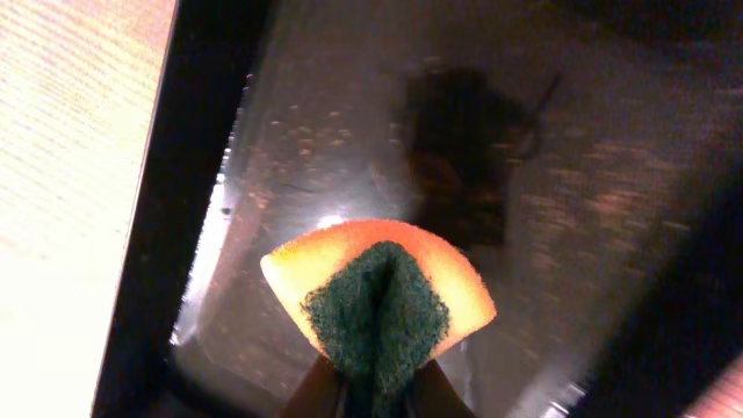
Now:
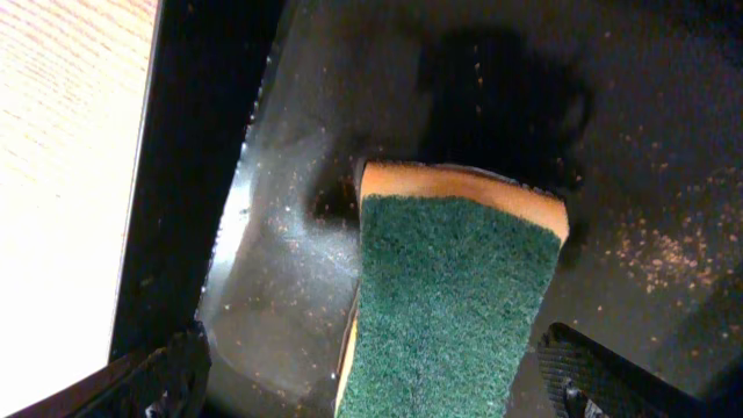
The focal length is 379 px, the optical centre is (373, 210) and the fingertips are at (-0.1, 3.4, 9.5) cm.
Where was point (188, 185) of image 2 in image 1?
[181, 181]
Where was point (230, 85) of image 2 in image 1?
[218, 104]
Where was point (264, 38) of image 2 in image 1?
[245, 62]
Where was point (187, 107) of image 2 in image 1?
[186, 112]
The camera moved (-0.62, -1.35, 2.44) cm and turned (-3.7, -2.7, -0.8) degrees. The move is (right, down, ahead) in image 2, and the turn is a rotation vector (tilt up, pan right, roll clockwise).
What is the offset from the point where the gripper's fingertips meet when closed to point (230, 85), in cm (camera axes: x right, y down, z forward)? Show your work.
Same point in image 1: (218, 104)
Lens distortion: small
Corrected for the turn = (218, 104) rotated by (3.7, 2.7, 0.8) degrees = (237, 77)
Shift in y = 77 - 85 = -8 px, too small to triangulate
Depth: about 10.5 cm
Right of the camera = (x - centre x) * depth / focal length = (230 - 373) * 10.5 / 379 = -4.0 cm
Down from the camera = (y - centre y) * depth / focal length = (85 - 210) * 10.5 / 379 = -3.5 cm
Offset = (right, down, depth) - fingertips = (-4.0, -3.5, 10.5) - (-0.1, 3.4, 9.5) = (-3.9, -6.9, 1.0) cm
Would the fingertips close on that exact spot? no
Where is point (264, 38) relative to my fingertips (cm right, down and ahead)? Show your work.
Same point in image 1: (245, 62)
Lens distortion: small
Corrected for the turn = (245, 62) rotated by (3.7, 2.7, 0.8) degrees = (264, 34)
Shift in y = 34 - 38 = -4 px, too small to triangulate
Depth: about 10.8 cm
Right of the camera = (x - centre x) * depth / focal length = (264 - 373) * 10.8 / 379 = -3.1 cm
Down from the camera = (y - centre y) * depth / focal length = (38 - 210) * 10.8 / 379 = -4.9 cm
Offset = (right, down, depth) - fingertips = (-3.1, -4.9, 10.8) - (-0.1, 3.4, 9.5) = (-3.0, -8.3, 1.3) cm
Would the fingertips close on that exact spot? no
